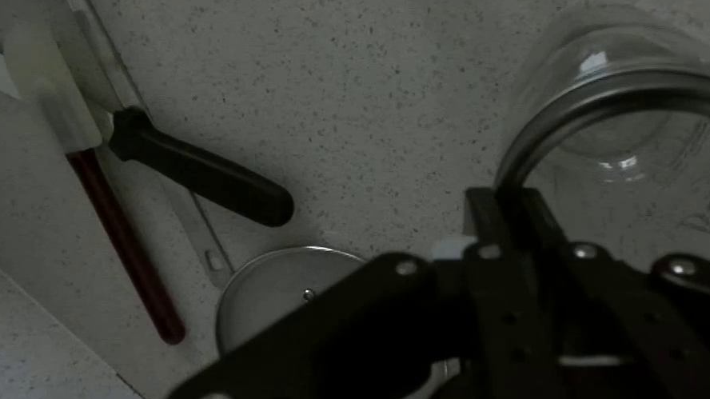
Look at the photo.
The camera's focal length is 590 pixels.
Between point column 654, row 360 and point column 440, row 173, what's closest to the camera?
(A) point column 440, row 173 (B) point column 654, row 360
B
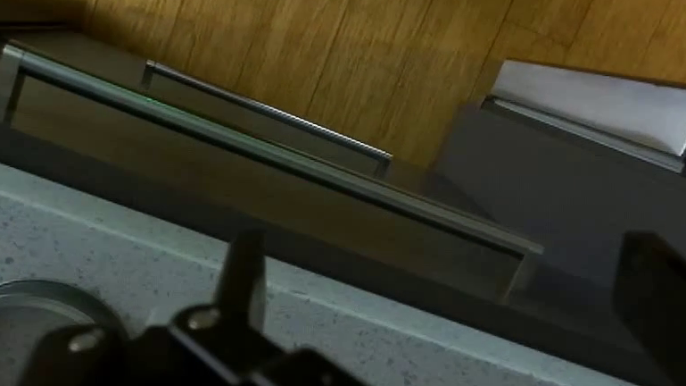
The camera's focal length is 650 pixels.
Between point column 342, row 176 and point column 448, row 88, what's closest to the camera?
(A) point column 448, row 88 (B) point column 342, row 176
B
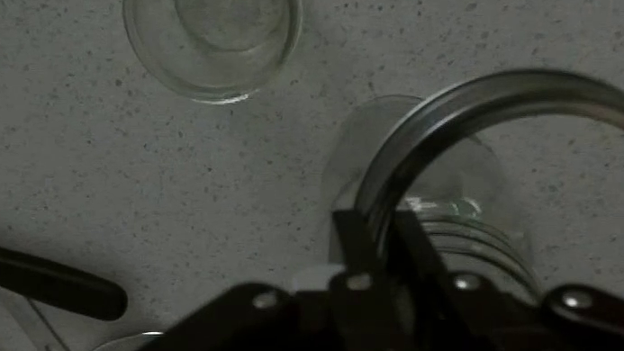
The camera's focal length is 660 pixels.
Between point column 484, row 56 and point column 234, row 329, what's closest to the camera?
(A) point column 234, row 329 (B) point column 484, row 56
A
